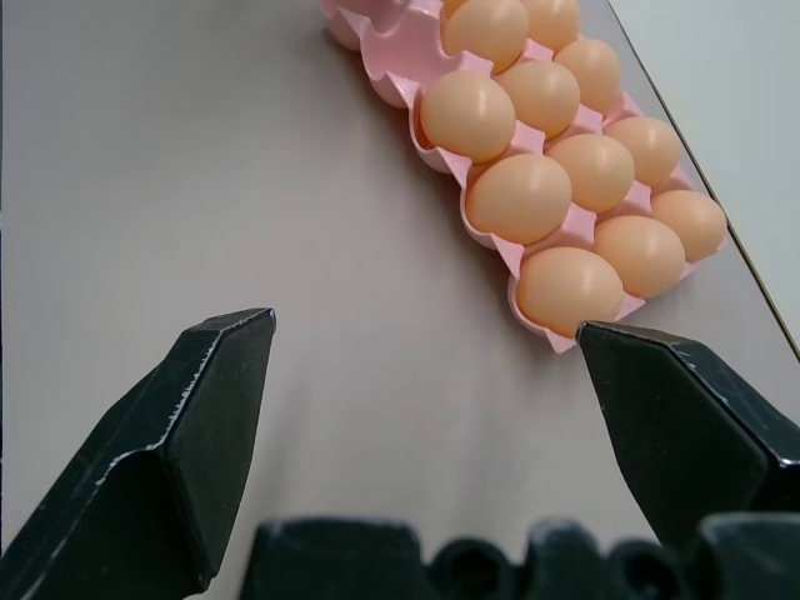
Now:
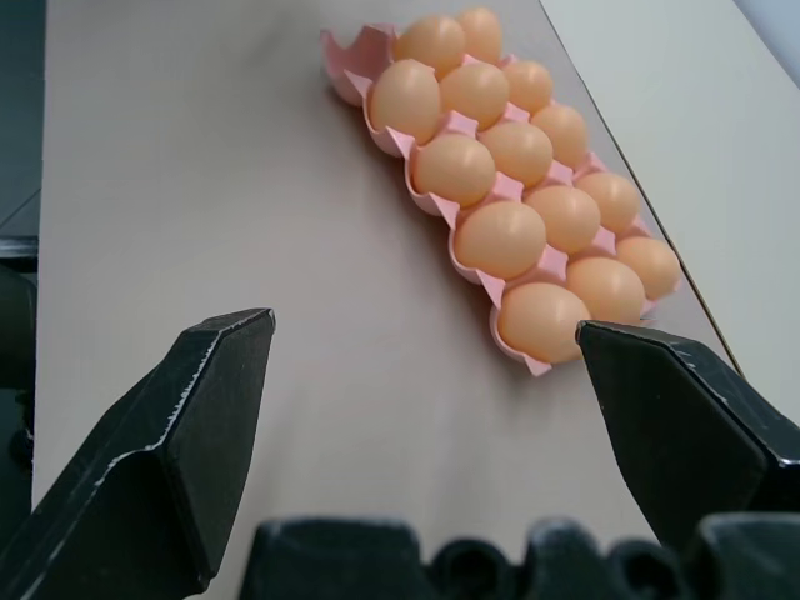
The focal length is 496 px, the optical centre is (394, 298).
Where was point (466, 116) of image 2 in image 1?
[480, 57]
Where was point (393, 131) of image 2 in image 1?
[394, 77]
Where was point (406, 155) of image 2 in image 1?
[410, 104]
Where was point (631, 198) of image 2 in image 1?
[670, 145]
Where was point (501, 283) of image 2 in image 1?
[520, 248]
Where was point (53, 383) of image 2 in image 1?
[19, 376]
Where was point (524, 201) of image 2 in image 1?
[546, 154]
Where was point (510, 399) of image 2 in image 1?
[531, 377]
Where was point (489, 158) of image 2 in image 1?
[506, 104]
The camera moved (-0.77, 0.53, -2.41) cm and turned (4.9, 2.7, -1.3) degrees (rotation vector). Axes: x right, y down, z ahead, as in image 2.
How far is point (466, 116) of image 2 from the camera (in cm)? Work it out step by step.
In image 1: (480, 57)
Lens distortion: small
Corrected for the turn = (480, 57) rotated by (-4.9, -2.7, 1.3) degrees = (458, 111)
Disparity in x = 458 - 466 = -8 px, too small to triangulate
Depth: about 28.0 cm
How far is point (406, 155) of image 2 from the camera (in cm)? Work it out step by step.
In image 1: (410, 104)
Lens distortion: small
Corrected for the turn = (410, 104) rotated by (-4.9, -2.7, 1.3) degrees = (390, 152)
Disparity in x = 390 - 406 = -16 px
Pixels from centre = 390 - 394 = -4 px
Depth = (focal length * move right - pixels from centre * move ahead) / disparity = (496 * (-0.77) - (-4) * (-2.41)) / (-16) = (-381.92 - 9.64) / (-16) = -391.56 / (-16) = 24.5 cm
